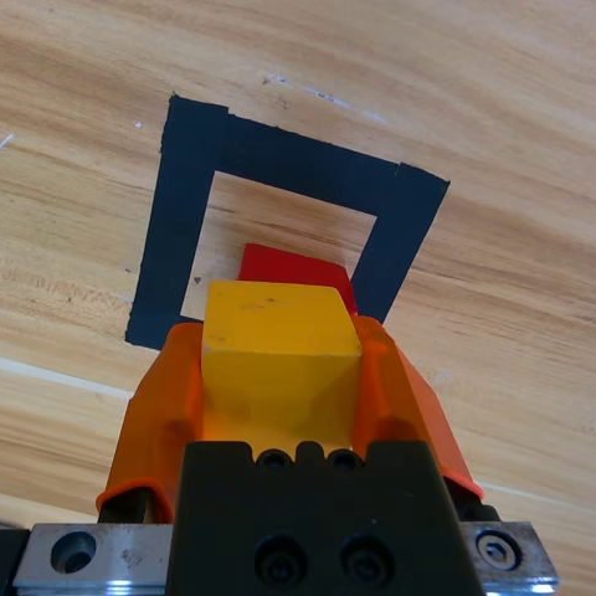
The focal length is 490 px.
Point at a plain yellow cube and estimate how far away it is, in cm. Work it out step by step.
Location: (281, 342)
Endpoints: (203, 366), (358, 372)
Size in pixels = sqrt((358 - 203)^2 + (372 - 366)^2) = 155 px
True size: about 3.9 cm
Depth = focal length * true size / size in pixels = 490 * 3.9 / 155 = 12.3 cm
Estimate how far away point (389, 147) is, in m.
0.169
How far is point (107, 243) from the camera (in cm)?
19.2
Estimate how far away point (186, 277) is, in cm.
19.7
